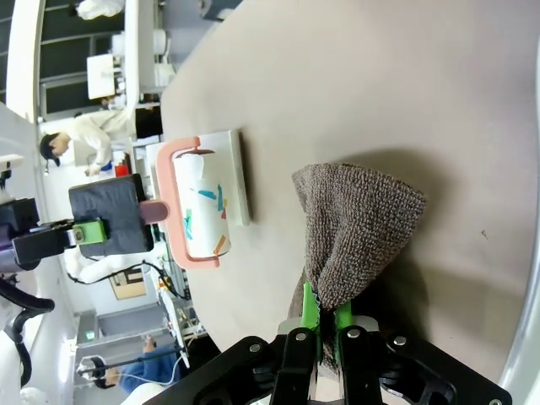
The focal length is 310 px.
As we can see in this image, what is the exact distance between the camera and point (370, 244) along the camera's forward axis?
0.116m

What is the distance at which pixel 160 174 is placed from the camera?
0.283 meters

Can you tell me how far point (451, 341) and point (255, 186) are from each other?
230mm

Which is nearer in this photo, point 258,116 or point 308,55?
point 308,55

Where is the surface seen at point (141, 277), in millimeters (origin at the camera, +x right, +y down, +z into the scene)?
(-1201, 634, 2776)

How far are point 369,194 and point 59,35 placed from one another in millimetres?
5941

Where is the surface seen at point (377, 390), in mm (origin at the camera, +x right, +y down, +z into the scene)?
(30, 48, 69)

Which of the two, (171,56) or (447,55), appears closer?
(447,55)

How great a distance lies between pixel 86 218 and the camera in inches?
11.20

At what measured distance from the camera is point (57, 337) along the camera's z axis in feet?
12.141

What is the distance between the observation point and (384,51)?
14.2cm

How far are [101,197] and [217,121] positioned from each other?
6.84 inches

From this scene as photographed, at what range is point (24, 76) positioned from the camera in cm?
350.7

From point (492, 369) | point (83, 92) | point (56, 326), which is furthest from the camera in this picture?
point (83, 92)

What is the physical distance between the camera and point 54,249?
266 millimetres

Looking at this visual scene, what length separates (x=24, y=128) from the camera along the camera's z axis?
3605mm

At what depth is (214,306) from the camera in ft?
1.895

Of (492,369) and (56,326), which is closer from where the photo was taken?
(492,369)

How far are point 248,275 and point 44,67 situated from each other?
5.736m

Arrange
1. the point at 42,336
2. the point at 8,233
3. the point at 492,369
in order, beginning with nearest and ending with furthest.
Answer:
the point at 492,369, the point at 8,233, the point at 42,336

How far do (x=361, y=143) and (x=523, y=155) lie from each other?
0.320ft

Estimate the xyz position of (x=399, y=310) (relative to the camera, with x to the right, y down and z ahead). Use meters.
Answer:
(0.081, 0.060, 0.168)

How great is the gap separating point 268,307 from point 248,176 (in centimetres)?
14.9
